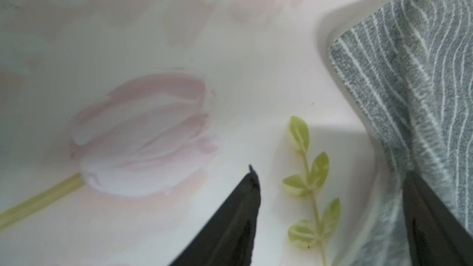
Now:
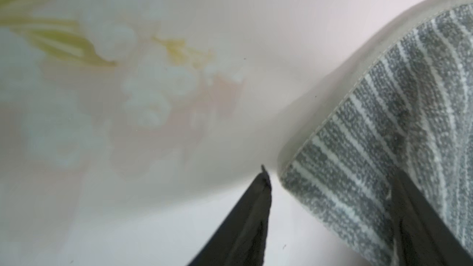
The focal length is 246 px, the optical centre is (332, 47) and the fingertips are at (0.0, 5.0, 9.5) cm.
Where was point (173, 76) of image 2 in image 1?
out of view
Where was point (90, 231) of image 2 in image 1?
[206, 44]
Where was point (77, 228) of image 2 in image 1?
[200, 40]
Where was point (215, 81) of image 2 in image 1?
out of view
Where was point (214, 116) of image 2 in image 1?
[288, 4]
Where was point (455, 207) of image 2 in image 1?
[426, 116]
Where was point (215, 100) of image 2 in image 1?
out of view
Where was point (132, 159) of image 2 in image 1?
[239, 11]
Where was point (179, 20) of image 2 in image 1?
out of view
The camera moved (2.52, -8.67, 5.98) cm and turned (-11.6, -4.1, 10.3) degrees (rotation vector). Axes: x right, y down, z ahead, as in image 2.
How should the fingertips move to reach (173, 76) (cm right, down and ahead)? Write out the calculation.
In image 1: out of view, so can't triangulate
Estimated depth ≈ 10.2 cm
Right of the camera = (x - centre x) * depth / focal length = (173 - 332) * 10.2 / 246 = -6.6 cm
Down from the camera = (y - centre y) * depth / focal length = (76 - 47) * 10.2 / 246 = 1.2 cm
Offset = (right, down, depth) - fingertips = (-6.6, 1.2, 10.2) - (0.0, 5.0, 9.5) = (-6.6, -3.8, 0.7) cm
Between the fingers? no
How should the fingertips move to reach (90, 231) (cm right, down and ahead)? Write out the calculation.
In image 1: (206, 44)
Lens distortion: small
Corrected for the turn = (206, 44) rotated by (11.6, 4.1, -10.3) degrees = (223, 15)
Disparity in y = 15 - 231 = -216 px
Pixels from centre = 15 - 47 = -32 px
Depth = (focal length * move down - pixels from centre * move ahead) / disparity = (246 * (-8.67) - (-32) * 5.98) / (-216) = (-2132.82 - (-191.36)) / (-216) = -1941.46 / (-216) = 9.0 cm
Right of the camera ≈ -8.9 cm
Down from the camera ≈ 6.3 cm
Offset = (right, down, depth) - fingertips = (-8.9, 6.3, 9.0) - (0.0, 5.0, 9.5) = (-8.9, 1.3, -0.5) cm
Between the fingers? no
